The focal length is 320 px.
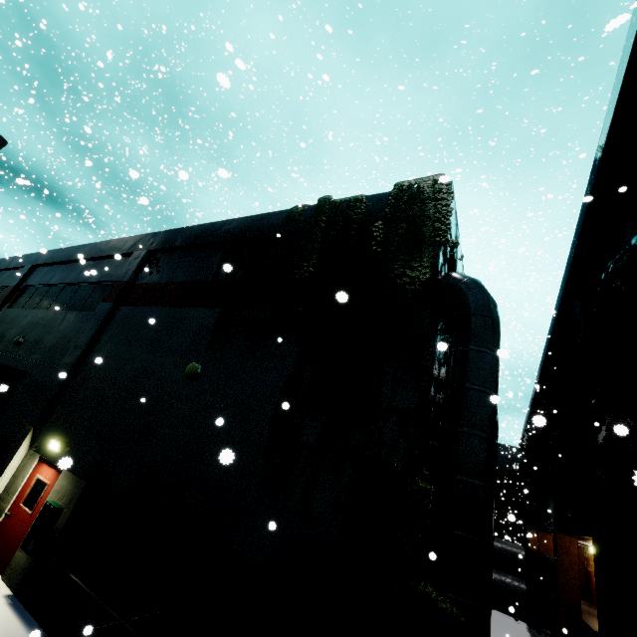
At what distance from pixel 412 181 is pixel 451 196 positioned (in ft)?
3.87

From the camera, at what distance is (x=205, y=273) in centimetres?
1029

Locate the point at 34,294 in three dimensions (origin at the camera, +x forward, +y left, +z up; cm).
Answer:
(1648, 1471, 126)

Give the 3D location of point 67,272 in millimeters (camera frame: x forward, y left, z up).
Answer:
(15688, 12378, 2280)

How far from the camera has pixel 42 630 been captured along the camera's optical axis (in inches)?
247

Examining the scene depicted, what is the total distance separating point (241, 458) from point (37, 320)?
1380 cm

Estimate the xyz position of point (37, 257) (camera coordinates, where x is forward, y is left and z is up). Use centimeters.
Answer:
(1836, 1621, 353)

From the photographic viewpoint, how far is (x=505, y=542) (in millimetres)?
22188

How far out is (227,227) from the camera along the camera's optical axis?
423 inches

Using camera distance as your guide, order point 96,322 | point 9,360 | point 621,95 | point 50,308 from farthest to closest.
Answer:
point 50,308 → point 9,360 → point 96,322 → point 621,95

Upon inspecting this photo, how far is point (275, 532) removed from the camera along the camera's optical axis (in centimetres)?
534

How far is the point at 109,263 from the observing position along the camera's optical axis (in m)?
14.0

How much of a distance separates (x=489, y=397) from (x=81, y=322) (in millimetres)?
13939

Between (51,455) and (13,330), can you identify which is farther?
(13,330)

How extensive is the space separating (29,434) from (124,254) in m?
7.33

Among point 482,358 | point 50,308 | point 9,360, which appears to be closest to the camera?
point 482,358

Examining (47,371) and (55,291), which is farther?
(55,291)

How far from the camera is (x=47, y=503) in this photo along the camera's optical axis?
7.78 m

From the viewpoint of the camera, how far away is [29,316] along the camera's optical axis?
48.9 feet

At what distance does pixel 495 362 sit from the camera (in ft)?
21.1

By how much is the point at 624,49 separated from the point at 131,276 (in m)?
16.2

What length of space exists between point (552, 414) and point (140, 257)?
17.4 meters

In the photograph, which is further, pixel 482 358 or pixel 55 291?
pixel 55 291
